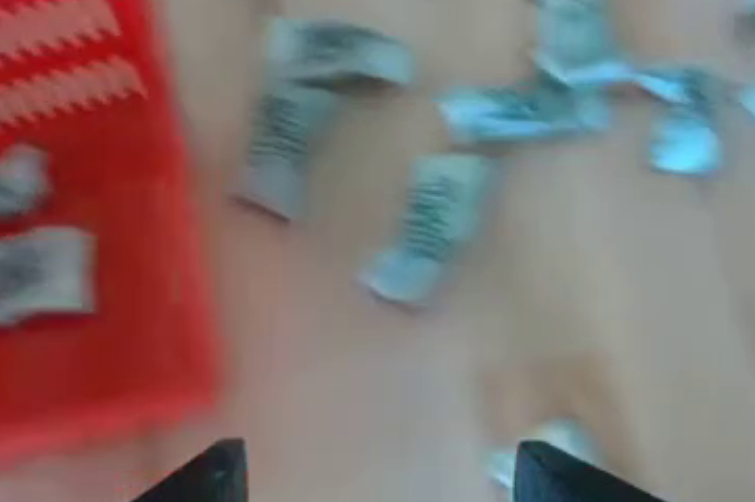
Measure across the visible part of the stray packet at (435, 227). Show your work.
Physical size ≈ 2.2 cm
Opposite edges: (404, 213), (465, 241)
Apparent size = √((465 − 404)² + (241 − 213)²) = 67 px
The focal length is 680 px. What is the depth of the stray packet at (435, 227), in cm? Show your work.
Depth = focal length × physical size / apparent size = 680 × 2.2 / 67 = 22.3 cm
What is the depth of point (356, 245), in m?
0.229
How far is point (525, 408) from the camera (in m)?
0.205
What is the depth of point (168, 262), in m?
0.228
